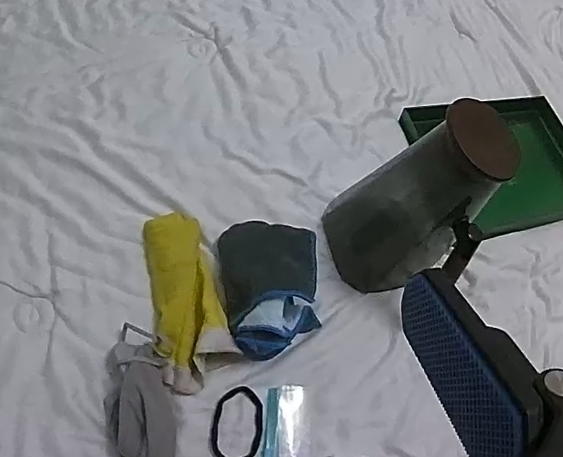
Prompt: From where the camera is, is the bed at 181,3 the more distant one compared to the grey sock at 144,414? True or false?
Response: True.

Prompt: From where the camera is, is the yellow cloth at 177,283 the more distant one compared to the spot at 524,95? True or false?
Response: False.

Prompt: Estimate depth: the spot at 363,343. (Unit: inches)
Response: Looks like 21.4 in.

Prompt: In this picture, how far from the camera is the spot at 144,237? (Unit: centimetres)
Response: The spot at 144,237 sits about 55.1 cm away.

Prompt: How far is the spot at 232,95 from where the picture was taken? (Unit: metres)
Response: 0.689 m.

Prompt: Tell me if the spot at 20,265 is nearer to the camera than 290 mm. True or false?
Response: False.

